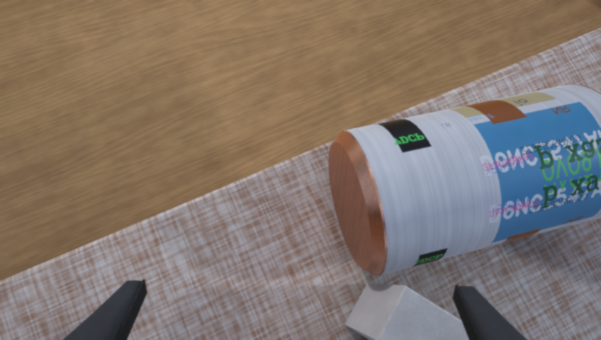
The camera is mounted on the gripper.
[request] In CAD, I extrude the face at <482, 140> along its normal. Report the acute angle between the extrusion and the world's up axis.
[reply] 19°
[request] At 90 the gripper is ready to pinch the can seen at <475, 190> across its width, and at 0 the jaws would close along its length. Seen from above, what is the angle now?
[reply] 15°
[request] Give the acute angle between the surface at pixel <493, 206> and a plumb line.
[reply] 61°
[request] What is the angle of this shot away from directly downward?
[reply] 15°
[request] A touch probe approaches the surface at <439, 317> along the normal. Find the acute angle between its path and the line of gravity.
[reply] 0°
